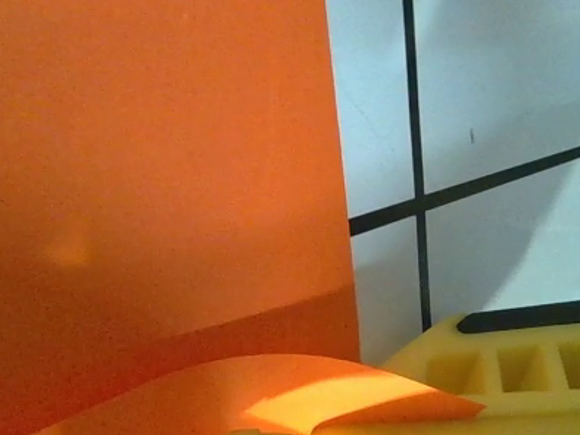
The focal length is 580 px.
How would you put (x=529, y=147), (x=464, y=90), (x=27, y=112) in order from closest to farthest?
1. (x=27, y=112)
2. (x=464, y=90)
3. (x=529, y=147)

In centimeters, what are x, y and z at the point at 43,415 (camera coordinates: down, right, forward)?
(2.8, -3.5, 7.8)

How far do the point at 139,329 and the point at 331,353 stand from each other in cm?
4.7

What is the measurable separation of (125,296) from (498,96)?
0.392ft

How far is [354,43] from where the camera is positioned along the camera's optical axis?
0.396 ft

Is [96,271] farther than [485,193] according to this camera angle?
No

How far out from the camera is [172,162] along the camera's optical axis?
3.61 inches

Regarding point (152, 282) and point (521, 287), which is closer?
point (152, 282)

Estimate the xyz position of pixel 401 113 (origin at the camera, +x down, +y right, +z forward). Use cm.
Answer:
(-2.3, 2.5, 13.3)

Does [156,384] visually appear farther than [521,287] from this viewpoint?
No

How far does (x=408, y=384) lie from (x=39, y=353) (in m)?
0.064

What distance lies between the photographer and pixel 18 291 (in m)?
0.075

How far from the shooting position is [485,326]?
12.2 cm

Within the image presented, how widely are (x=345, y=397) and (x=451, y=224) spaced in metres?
0.063

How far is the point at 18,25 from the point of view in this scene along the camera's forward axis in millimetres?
74

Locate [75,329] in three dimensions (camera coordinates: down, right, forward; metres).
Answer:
(0.016, -0.031, 0.081)

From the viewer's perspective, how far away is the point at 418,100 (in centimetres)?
13.7

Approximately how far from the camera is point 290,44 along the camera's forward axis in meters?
0.108

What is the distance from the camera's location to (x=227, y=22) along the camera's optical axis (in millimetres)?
98

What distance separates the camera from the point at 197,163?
95mm

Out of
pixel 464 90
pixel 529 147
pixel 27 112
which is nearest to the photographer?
pixel 27 112

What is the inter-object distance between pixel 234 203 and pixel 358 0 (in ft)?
0.169
